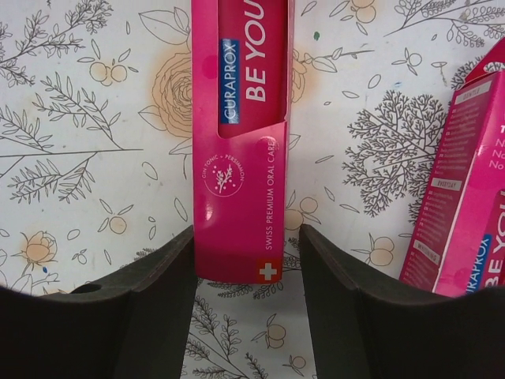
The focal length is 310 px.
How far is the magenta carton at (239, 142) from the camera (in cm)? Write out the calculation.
Actual size ≈ 3.3 cm
Opposite edges: (192, 142), (286, 142)
Size in pixels = 286 − 192 = 94 px
Distance = focal length × actual size ÷ size in pixels = 310 × 3.3 ÷ 94 = 10.9 cm
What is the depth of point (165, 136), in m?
0.152
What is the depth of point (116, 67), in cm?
15.0
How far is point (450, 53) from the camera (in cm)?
13.8
